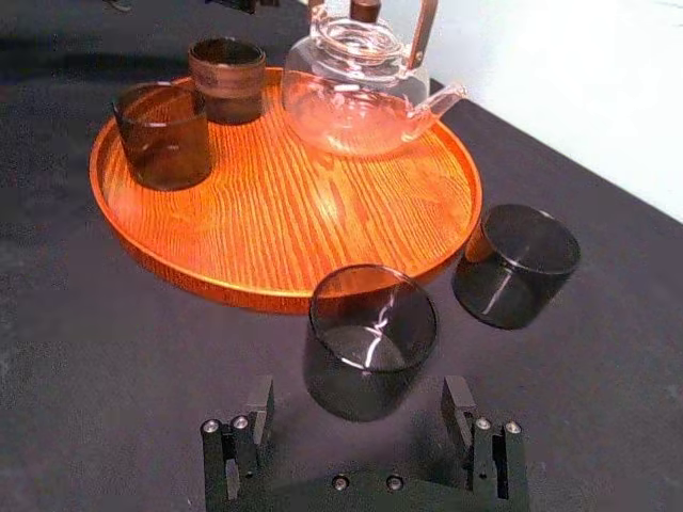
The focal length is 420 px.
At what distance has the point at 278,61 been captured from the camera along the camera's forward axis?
0.541m

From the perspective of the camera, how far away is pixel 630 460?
23.4 cm

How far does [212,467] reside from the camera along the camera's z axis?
140mm

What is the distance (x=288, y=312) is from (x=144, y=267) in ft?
0.337

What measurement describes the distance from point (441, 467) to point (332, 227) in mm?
185

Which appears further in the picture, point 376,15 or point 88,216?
point 376,15

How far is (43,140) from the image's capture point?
0.365m

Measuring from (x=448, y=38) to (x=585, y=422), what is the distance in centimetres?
48.2

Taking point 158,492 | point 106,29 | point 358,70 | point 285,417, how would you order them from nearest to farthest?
point 158,492 → point 285,417 → point 358,70 → point 106,29

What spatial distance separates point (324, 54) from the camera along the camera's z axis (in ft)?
1.193

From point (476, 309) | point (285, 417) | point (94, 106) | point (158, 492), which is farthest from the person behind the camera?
point (94, 106)

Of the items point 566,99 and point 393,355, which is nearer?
point 393,355

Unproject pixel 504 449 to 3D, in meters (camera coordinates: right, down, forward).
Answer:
(0.056, 0.066, 0.146)

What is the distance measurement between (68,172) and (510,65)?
18.53 inches

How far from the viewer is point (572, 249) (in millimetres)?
275

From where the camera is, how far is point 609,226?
385 mm

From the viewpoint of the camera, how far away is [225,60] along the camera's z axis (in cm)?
42.3

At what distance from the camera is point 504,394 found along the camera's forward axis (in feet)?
0.829

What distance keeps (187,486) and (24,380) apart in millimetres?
108

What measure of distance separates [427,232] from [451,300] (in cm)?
6.7

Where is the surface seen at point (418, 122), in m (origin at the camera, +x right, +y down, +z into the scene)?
(0.066, -0.125, 0.372)

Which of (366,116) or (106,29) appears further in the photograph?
(106,29)

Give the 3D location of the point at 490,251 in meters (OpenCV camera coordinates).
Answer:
(0.091, -0.007, 0.262)
